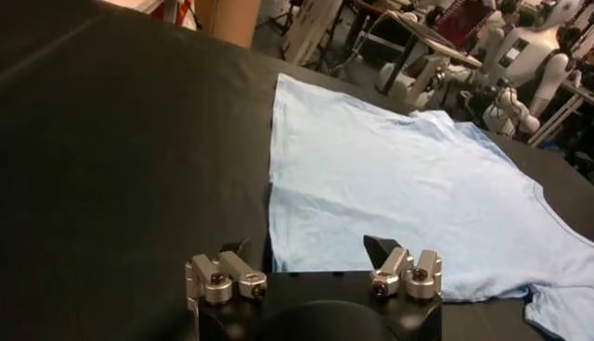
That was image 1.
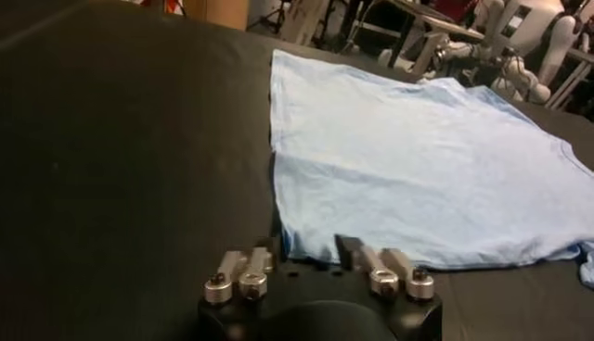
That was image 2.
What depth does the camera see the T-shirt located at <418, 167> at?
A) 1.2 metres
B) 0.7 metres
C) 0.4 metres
C)
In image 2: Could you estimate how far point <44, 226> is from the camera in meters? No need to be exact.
0.2 metres.
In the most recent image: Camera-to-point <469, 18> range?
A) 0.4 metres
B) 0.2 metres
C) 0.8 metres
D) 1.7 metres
D)
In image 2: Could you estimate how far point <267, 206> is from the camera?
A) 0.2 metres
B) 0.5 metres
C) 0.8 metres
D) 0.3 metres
D)
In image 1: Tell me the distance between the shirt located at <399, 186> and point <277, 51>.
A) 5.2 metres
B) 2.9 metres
B)
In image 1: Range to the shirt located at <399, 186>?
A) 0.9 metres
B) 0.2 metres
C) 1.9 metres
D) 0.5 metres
D)
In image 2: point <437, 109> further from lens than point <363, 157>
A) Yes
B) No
A)
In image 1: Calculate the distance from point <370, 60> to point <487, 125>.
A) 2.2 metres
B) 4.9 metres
A)
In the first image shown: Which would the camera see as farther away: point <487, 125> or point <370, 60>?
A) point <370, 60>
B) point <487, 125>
A)
